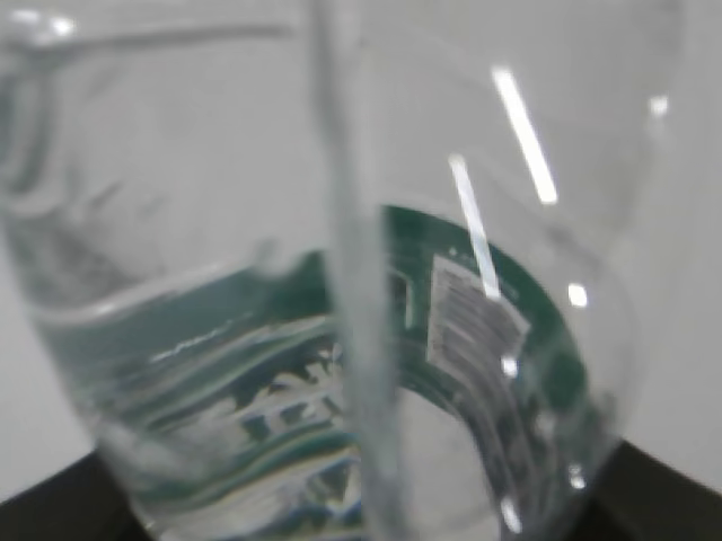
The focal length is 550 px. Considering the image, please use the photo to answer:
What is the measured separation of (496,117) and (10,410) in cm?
31.1

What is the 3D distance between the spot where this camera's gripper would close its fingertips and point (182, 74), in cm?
25.9

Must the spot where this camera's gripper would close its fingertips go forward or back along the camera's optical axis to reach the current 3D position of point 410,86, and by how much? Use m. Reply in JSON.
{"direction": "forward", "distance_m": 0.215}

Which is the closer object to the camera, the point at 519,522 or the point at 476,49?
the point at 519,522

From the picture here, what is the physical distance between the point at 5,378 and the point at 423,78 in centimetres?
28.1

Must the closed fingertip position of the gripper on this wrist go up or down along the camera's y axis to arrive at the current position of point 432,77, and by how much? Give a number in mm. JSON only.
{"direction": "up", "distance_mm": 132}

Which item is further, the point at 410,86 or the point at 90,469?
the point at 410,86

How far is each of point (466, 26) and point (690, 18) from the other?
0.15 m

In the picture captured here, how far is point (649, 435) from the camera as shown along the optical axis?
0.33 meters

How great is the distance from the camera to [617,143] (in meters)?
0.35

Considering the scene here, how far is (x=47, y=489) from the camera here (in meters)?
0.07

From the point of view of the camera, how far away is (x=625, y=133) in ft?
1.14

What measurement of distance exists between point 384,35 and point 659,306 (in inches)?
9.26

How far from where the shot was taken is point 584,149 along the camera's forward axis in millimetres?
341

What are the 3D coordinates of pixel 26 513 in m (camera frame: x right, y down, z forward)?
(-0.038, 0.030, 0.063)

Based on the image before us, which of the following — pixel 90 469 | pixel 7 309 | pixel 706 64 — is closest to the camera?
pixel 90 469

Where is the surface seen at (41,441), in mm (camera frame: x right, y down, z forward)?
(-175, 104, 303)

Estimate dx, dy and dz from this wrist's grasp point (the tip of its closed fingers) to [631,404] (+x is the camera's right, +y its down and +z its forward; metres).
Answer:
(0.158, 0.065, 0.206)

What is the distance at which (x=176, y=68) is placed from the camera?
32.3 centimetres

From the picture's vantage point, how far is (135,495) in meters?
0.07

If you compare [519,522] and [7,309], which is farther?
[7,309]

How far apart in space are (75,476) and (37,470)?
277 millimetres

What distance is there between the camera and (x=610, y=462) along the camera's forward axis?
0.08 m

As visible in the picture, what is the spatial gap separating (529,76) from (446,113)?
0.205 feet

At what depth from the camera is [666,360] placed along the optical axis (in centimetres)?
33.3

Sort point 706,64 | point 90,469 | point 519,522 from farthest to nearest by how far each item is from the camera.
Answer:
point 706,64, point 519,522, point 90,469

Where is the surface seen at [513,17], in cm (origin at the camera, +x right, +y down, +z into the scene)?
(9.6, -14.9, 35.6)
